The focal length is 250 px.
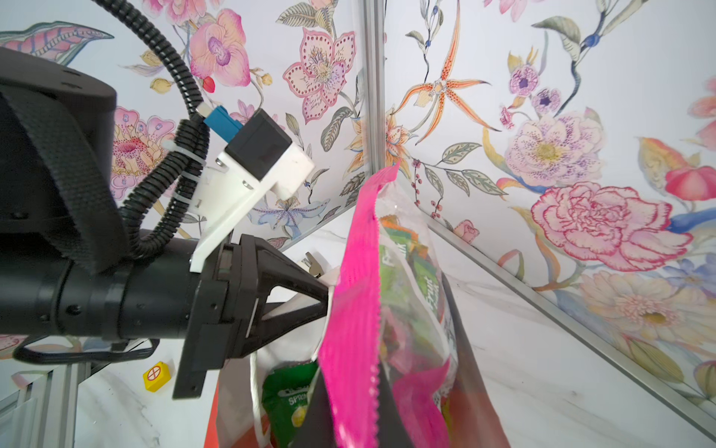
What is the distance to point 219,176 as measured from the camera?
142 millimetres

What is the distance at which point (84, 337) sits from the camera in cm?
12.4

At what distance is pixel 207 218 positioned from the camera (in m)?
0.146

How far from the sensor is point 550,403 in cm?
35.2

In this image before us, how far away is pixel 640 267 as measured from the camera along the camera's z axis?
342 mm

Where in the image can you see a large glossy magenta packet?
(356, 291)

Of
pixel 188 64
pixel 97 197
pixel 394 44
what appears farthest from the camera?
pixel 394 44

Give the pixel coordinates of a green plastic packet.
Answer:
(288, 400)

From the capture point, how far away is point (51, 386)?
0.440 meters

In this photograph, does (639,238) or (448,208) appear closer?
(639,238)

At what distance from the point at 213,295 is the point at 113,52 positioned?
37.2 cm

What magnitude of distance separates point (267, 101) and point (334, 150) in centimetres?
18.9

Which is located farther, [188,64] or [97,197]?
[188,64]

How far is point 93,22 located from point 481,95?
0.524 m

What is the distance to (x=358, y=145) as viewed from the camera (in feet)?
2.067

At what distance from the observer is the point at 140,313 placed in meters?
0.126

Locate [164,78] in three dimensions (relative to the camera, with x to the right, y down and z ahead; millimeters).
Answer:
(-261, -178, 352)

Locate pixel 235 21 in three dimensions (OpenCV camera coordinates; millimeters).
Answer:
(-168, -264, 366)

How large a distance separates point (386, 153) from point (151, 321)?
0.600 metres
